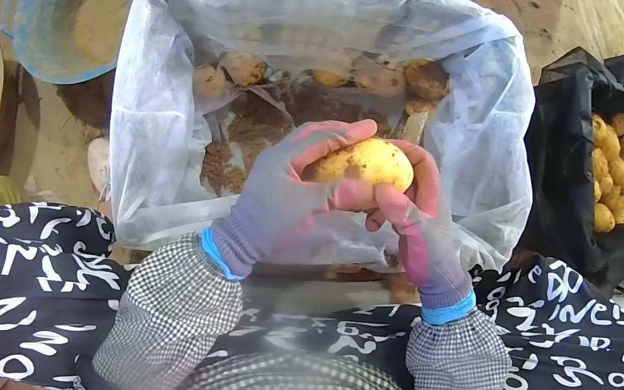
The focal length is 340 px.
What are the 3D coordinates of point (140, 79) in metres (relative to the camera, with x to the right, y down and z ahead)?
(-0.193, -0.136, 0.338)

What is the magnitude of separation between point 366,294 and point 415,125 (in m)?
0.264

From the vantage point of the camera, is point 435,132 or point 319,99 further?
point 319,99

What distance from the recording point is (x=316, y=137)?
0.908 feet

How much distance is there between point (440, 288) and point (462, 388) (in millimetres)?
109

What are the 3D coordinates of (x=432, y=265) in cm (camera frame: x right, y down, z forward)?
(10.8, 6.2, 28.6)

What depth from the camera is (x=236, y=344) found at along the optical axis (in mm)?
326

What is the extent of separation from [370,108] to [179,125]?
356 millimetres

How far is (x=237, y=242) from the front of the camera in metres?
0.259

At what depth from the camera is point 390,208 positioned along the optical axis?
0.895 feet

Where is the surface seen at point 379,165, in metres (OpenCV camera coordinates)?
(0.055, -0.024, 0.275)

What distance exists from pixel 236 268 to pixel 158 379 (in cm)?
12.0

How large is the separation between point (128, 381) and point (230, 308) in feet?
0.375

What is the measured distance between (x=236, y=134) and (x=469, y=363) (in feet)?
1.683

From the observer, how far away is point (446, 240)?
11.35 inches

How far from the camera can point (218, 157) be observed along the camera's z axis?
59.7 cm

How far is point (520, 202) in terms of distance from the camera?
38.5 centimetres

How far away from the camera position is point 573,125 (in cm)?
45.3

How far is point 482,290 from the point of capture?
0.462 meters
